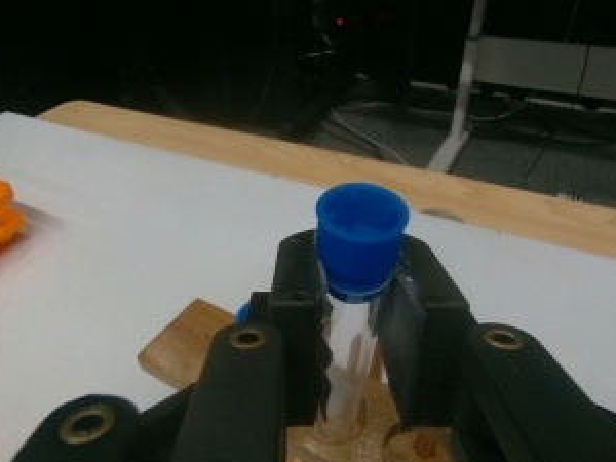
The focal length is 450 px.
I want to know how far the cap at pixel column 362, row 210 is from the camera. A rough figure will do.
Measured from the camera, the cap at pixel column 362, row 210 is 3 inches away.
